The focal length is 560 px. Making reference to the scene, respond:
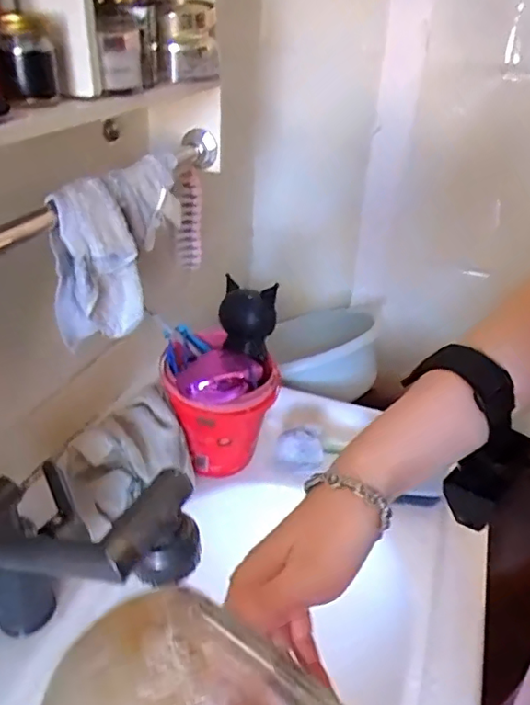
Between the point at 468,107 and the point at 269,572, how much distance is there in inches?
32.26

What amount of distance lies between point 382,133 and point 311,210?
33.0 centimetres

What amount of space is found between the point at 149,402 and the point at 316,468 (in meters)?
0.222

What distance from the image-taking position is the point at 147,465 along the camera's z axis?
0.631m

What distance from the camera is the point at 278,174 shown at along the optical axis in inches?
40.16

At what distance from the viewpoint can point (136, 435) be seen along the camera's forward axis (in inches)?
25.20

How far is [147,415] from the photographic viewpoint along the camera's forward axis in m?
0.640

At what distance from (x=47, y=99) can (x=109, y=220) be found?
98mm

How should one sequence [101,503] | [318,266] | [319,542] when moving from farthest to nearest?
[318,266], [101,503], [319,542]

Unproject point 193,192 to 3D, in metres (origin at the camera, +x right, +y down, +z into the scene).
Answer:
(-0.083, -0.185, 0.647)

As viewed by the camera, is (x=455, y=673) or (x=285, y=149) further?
(x=285, y=149)

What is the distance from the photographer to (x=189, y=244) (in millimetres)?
675

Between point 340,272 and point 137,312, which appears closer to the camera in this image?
point 137,312

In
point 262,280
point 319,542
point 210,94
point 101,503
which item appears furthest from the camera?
point 262,280

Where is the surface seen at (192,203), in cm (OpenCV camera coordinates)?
(-8.4, -17.4, 65.3)

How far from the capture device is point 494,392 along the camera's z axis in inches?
12.69

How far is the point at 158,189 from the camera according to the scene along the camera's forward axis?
524 millimetres

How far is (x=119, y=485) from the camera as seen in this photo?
0.621 m

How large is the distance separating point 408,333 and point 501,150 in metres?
0.322

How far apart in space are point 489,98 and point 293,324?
463 mm

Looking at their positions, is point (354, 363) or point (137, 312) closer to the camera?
point (137, 312)

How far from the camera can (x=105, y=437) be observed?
0.598m

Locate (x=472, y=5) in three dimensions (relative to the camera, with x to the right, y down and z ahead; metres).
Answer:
(0.290, -0.484, 0.786)
